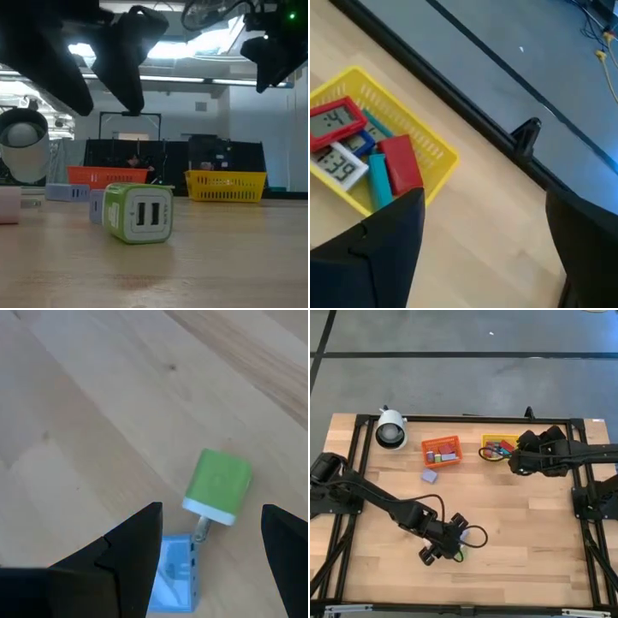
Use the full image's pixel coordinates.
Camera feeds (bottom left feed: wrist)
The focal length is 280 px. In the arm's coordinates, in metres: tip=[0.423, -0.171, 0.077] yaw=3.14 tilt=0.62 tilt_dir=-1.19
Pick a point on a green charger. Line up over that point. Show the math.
Green charger: at (218, 486)
Where the gripper would land: (226, 519)
Offset right in the picture ~ -0.004 m
Offset up in the picture ~ 0.018 m
Picture right, in the arm's axes = (cos(yaw), sin(yaw)) = (cos(3.14), sin(3.14)) = (-1.000, 0.002)
Picture up, in the arm's axes = (-sin(yaw), cos(yaw)) = (-0.002, -1.000)
Move = offset right * picture right + offset up * picture up = -0.004 * (-1.000, 0.002) + 0.018 * (-0.002, -1.000) = (0.004, -0.018) m
Target = tip + move = (0.423, -0.171) + (0.004, -0.018) = (0.427, -0.189) m
Length of the move = sqrt(0.004**2 + (-0.018)**2) = 0.018 m
Lined up before moving (within 0.02 m)? 0.018 < 0.02, so yes
